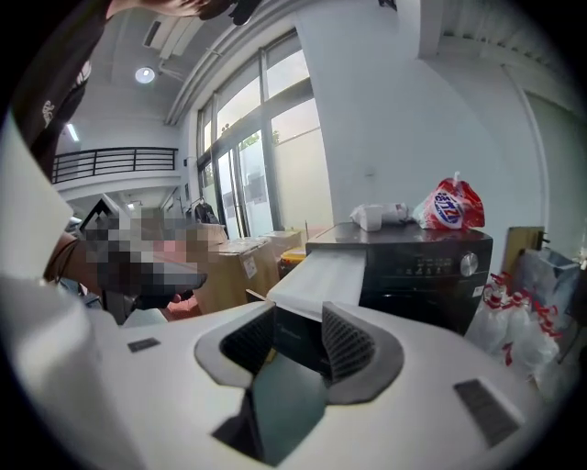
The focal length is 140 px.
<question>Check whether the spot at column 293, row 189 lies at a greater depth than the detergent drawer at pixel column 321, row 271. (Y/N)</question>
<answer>Y</answer>
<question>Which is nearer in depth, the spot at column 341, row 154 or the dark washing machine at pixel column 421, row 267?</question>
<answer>the dark washing machine at pixel column 421, row 267</answer>
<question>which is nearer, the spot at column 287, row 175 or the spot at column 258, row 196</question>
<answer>the spot at column 287, row 175</answer>
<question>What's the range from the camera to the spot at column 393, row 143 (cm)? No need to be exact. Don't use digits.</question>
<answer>eighty-nine centimetres</answer>
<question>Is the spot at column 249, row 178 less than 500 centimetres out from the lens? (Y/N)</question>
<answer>Y</answer>
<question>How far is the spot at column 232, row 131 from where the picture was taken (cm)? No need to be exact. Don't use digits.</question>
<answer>two hundred ten centimetres</answer>
